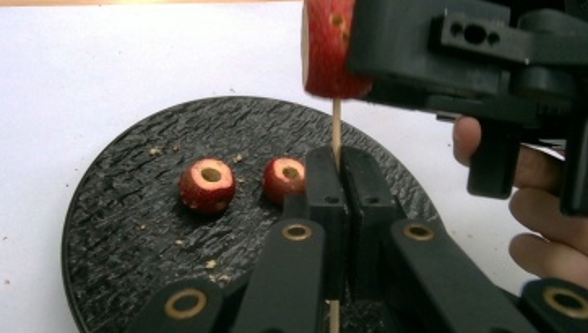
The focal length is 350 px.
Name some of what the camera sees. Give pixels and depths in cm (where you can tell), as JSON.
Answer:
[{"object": "thin wooden skewer", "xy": [335, 127]}, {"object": "dark round plate", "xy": [119, 229], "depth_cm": 17.1}]

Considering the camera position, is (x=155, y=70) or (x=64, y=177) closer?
(x=64, y=177)

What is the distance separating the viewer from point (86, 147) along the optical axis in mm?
221

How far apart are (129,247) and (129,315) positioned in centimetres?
3.3

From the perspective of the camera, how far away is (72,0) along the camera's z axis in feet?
1.13

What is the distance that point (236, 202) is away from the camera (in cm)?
21.0

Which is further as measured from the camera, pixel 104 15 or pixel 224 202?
pixel 104 15

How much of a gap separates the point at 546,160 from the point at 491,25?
0.276 feet

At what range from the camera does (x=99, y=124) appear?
23.7 centimetres

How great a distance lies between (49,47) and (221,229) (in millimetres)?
217

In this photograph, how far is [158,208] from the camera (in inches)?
7.45

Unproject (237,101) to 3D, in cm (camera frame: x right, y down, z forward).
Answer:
(-4.1, -4.8, 25.8)

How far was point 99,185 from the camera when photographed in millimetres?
180

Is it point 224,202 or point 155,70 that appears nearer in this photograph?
point 224,202

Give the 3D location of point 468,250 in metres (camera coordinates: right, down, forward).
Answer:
(0.123, 0.059, 0.246)

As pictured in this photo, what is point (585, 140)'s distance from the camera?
3.80 inches

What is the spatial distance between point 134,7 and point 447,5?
0.36 meters

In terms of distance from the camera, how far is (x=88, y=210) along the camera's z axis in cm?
16.9
